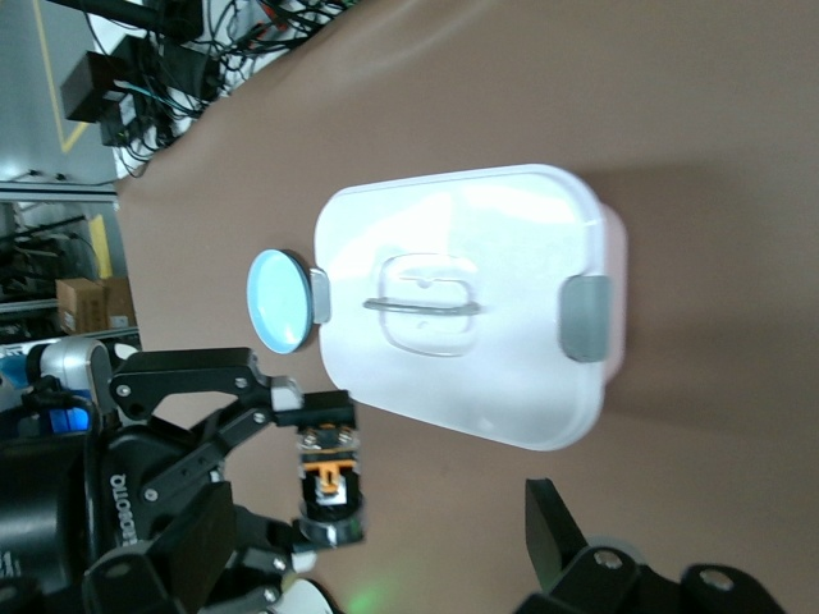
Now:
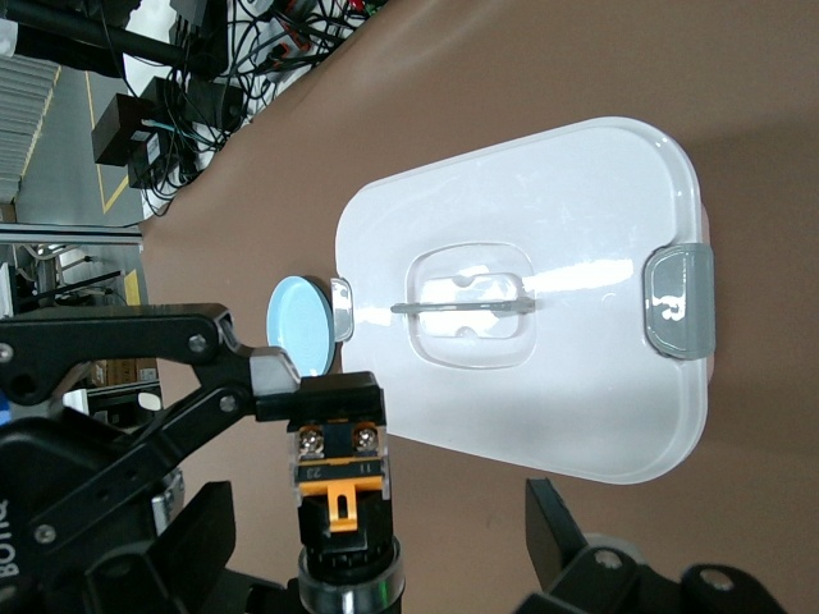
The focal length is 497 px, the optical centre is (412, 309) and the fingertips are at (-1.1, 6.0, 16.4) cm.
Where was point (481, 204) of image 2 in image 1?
[442, 222]
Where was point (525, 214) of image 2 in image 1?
[475, 236]
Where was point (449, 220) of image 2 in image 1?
[415, 231]
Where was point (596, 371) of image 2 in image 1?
[522, 365]
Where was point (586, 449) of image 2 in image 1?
[510, 423]
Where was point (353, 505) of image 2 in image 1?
[336, 477]
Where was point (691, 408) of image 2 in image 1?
[589, 398]
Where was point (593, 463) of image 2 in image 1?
[514, 434]
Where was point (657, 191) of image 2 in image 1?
[572, 232]
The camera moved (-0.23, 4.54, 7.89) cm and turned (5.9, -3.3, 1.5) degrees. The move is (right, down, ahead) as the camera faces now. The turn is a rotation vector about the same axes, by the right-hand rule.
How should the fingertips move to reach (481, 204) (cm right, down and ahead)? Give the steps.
Same point in image 1: (442, 222)
Lens distortion: small
Without the rotation = (442, 222) rotated by (-5.9, 3.3, -1.5) degrees = (469, 273)
Disparity in y = 273 - 204 = 69 px
Pixels from centre = 273 - 309 = -36 px
Depth = (focal length * move down - pixels from centre * move ahead) / disparity = (497 * 4.54 - (-36) * 7.89) / 69 = (2256.38 - (-284.04)) / 69 = 2540.42 / 69 = 36.8 cm
Right of the camera = (x - centre x) * depth / focal length = (481 - 412) * 36.8 / 497 = 5.1 cm
Down from the camera = (y - centre y) * depth / focal length = (204 - 309) * 36.8 / 497 = -7.8 cm
Offset = (right, down, depth) - fingertips = (5.1, -7.8, 36.8) - (-1.1, 6.0, 16.4) = (6.2, -13.8, 20.4) cm
Between the fingers? no
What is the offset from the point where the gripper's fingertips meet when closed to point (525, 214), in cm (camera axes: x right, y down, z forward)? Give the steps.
Same point in image 1: (475, 236)
Lens distortion: small
Without the rotation = (475, 236) rotated by (-5.9, 3.3, -1.5) degrees = (502, 285)
Disparity in y = 285 - 214 = 71 px
Pixels from centre = 285 - 309 = -24 px
Depth = (focal length * move down - pixels from centre * move ahead) / disparity = (497 * 4.54 - (-24) * 7.89) / 71 = (2256.38 - (-189.36)) / 71 = 2445.74 / 71 = 34.4 cm
Right of the camera = (x - centre x) * depth / focal length = (525 - 412) * 34.4 / 497 = 7.8 cm
Down from the camera = (y - centre y) * depth / focal length = (214 - 309) * 34.4 / 497 = -6.6 cm
Offset = (right, down, depth) - fingertips = (7.8, -6.6, 34.4) - (-1.1, 6.0, 16.4) = (8.9, -12.6, 18.0) cm
Between the fingers? no
